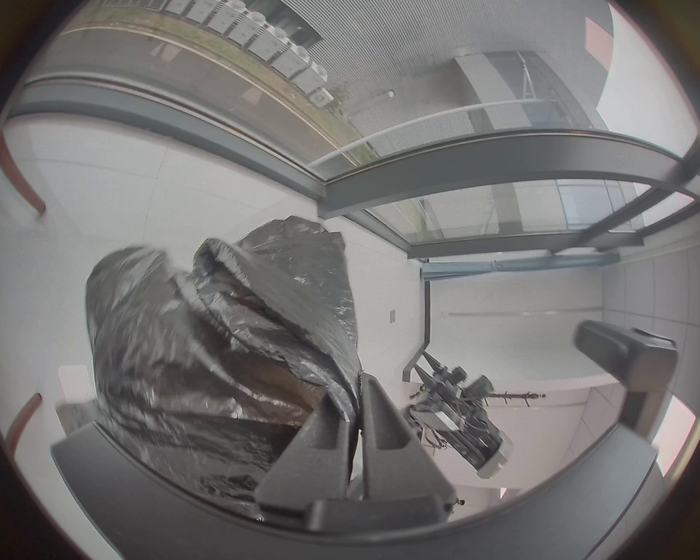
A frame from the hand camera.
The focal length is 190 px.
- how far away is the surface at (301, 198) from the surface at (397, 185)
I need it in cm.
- Somewhere around 40.0 centimeters.
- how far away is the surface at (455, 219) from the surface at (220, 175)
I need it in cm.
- Somewhere around 143.4 centimeters.
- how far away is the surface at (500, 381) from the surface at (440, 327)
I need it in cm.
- Somewhere around 126.6 centimeters.
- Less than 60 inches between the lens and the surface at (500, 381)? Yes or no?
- No
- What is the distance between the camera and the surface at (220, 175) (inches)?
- The surface at (220, 175) sits about 18.4 inches away.
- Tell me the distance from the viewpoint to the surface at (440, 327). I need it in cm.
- About 275.9 centimeters.
